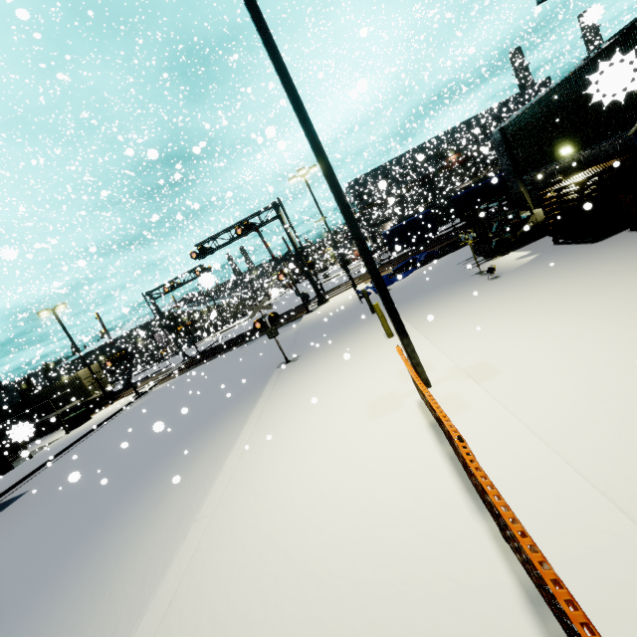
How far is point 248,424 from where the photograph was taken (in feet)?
28.0

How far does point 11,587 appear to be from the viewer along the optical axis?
6.93 metres

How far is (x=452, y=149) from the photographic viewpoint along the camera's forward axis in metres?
61.5

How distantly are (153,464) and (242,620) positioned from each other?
8.08m

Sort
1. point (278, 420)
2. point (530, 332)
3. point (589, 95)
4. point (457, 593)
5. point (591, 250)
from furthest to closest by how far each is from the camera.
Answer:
point (589, 95) → point (591, 250) → point (278, 420) → point (530, 332) → point (457, 593)

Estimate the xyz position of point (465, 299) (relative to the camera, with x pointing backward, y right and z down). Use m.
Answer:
(-10.54, 4.86, -0.64)

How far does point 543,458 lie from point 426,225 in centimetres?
2321

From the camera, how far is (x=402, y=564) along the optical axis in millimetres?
3129

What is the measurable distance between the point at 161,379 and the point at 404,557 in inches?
1213

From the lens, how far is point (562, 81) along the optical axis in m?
10.9

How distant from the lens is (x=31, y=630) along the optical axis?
527cm

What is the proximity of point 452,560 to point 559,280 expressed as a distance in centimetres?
808

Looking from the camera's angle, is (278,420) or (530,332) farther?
(278,420)

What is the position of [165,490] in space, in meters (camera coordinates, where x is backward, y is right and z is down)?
(-7.86, -3.77, 4.24)

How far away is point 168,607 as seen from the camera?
157 inches

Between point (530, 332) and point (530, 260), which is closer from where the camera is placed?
point (530, 332)

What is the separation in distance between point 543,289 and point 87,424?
30.1 m

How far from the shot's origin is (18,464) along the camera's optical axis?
2212 centimetres

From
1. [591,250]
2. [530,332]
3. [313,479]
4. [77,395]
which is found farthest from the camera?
[77,395]

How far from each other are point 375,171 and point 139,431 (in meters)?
62.0

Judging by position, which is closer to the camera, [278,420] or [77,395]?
[278,420]

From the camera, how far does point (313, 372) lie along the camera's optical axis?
404 inches

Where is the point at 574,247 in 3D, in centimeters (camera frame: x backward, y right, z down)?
(-1027, 827, -230)
